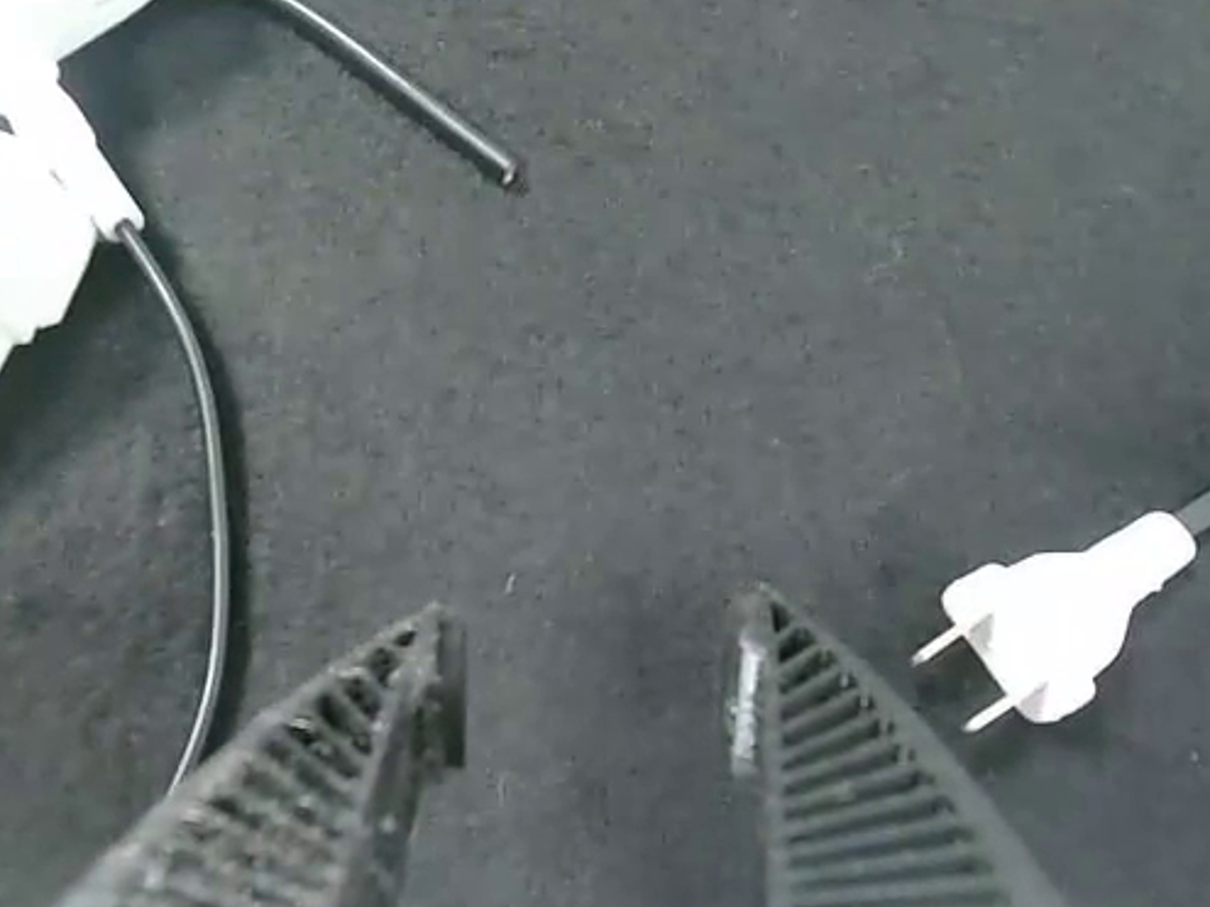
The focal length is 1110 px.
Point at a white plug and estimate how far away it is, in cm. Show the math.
Location: (1045, 619)
Edge pixels: (1039, 554), (1086, 703)
Size in pixels = √((1086 − 1039)² + (703 − 554)²) = 156 px
Actual size ≈ 2.2 cm
Distance from the camera = focal length × actual size / size in pixels = 1110 × 2.2 / 156 = 15.7 cm
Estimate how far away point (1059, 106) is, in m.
0.19
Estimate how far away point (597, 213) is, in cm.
18.8
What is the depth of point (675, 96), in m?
0.19
